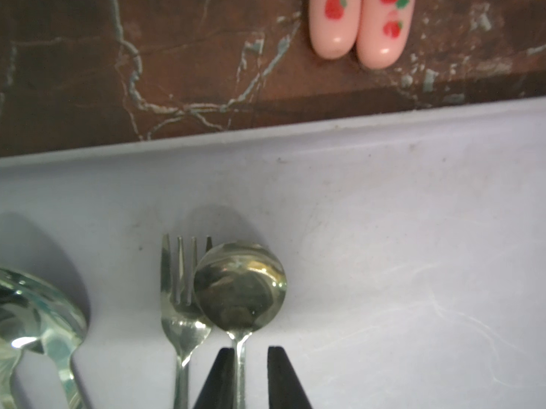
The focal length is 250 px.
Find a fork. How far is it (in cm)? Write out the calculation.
Position in the image: (185, 322)
Endpoints: (166, 337), (209, 334)
Apparent size = sqrt((209 - 166)**2 + (337 - 334)**2) = 43 px
Actual size ~ 1.9 cm
Depth = focal length * actual size / apparent size = 250 * 1.9 / 43 = 11.0 cm
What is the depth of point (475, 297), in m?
0.111
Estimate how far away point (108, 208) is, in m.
0.098
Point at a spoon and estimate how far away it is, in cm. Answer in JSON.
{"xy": [29, 313], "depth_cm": 9.2}
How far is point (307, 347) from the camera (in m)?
0.117
